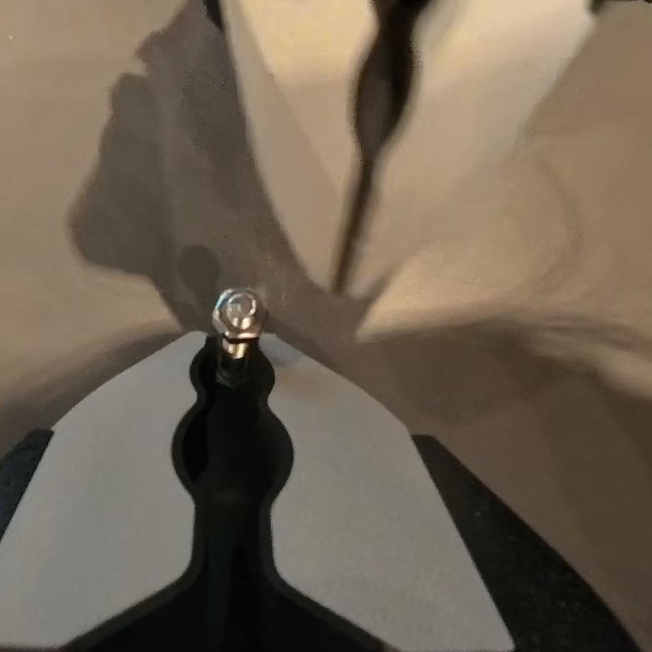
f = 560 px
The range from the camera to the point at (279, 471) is 3.7 inches.
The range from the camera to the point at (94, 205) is 6.0 inches.
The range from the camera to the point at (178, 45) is 7.0 inches.
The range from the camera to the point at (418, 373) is 6.1 inches.
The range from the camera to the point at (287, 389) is 4.2 inches.
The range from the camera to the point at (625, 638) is 2.7 inches.
